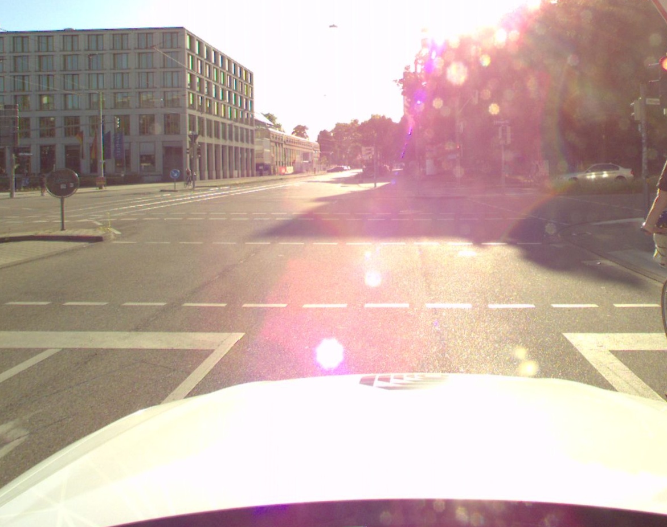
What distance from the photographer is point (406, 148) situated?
70729mm

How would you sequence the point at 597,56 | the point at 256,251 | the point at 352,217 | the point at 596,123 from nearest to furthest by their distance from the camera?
the point at 256,251 < the point at 352,217 < the point at 597,56 < the point at 596,123

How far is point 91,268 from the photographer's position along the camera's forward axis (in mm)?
9178

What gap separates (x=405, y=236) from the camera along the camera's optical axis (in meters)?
12.3

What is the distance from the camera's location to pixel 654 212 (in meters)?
3.93

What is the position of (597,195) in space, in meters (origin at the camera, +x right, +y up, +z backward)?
(11.10, 2.73, -21.96)

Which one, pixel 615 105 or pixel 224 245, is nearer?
pixel 224 245

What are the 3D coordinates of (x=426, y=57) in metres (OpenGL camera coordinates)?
(8.59, 18.63, -48.16)

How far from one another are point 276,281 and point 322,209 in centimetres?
1183

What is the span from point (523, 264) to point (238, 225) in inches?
340

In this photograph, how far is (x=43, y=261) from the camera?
9914 millimetres

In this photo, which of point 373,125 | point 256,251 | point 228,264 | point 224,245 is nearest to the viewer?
point 228,264

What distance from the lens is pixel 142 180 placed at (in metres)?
79.1

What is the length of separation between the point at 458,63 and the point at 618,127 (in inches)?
531

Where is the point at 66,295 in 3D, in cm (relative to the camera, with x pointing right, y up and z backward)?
(-321, -33, -736)

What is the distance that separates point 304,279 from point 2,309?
349 centimetres

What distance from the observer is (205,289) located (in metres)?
7.45

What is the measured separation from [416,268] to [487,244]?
3.14m

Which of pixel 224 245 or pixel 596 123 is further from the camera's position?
pixel 596 123

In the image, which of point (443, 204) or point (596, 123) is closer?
point (443, 204)

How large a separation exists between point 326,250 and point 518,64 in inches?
1395

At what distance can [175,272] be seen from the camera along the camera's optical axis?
8.66m

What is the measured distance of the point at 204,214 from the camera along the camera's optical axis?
18.8m
